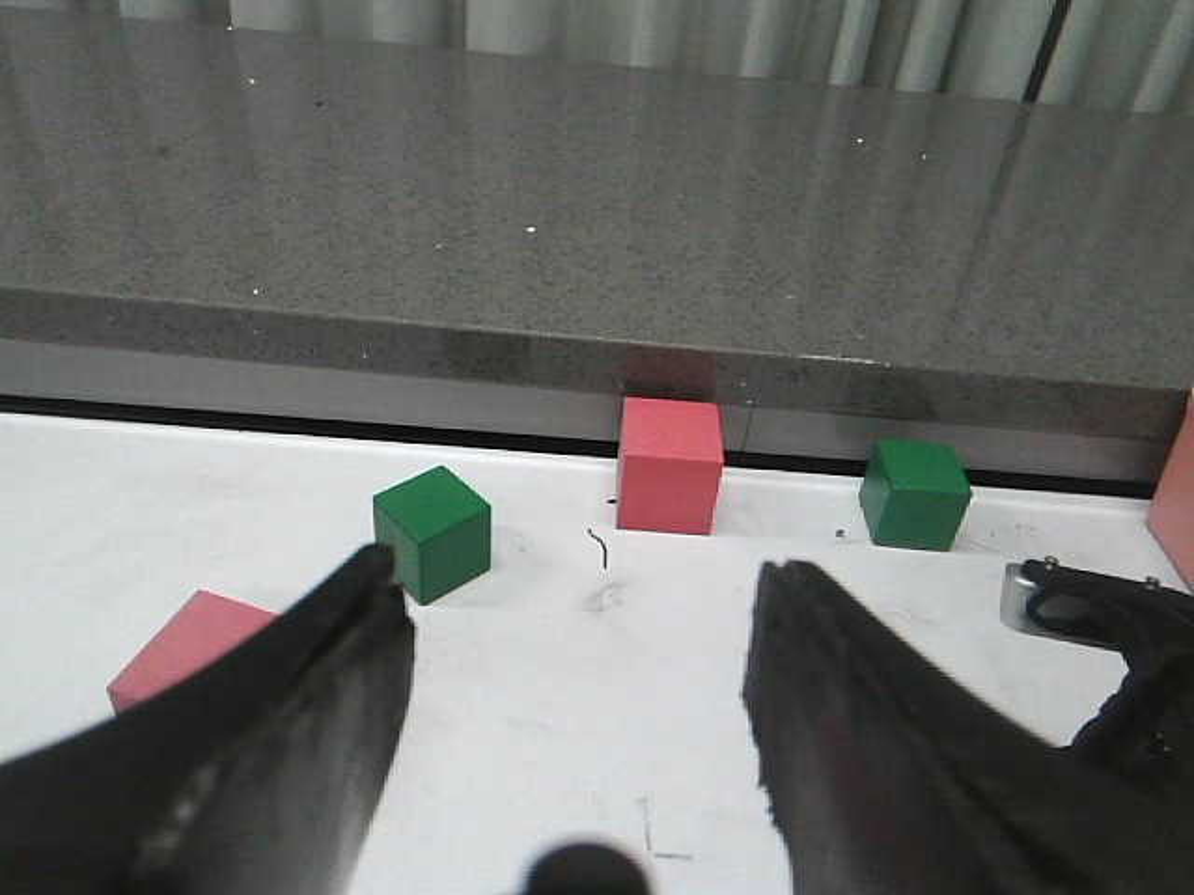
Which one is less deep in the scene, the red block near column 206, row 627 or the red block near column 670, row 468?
The red block near column 206, row 627
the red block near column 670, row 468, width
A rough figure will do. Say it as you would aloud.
Six centimetres
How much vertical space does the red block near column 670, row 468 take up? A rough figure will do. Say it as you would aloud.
Six centimetres
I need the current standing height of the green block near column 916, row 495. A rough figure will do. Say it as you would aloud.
Five centimetres
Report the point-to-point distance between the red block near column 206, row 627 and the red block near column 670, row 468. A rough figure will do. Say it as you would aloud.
Twenty-six centimetres
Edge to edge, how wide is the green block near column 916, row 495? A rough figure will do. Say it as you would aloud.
Seven centimetres
